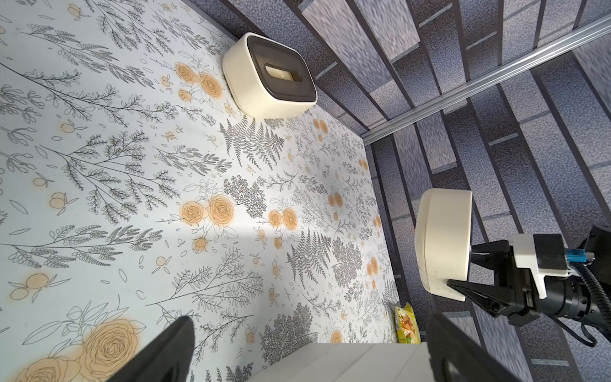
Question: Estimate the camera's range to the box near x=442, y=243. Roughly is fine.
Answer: ~34 cm

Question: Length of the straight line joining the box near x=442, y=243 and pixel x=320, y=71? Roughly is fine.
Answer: ~50 cm

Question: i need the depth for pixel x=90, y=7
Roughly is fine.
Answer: ~28 cm

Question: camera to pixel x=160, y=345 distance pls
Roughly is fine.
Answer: ~8 cm

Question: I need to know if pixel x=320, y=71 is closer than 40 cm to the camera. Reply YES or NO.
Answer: NO

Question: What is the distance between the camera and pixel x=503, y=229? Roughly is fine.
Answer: ~69 cm

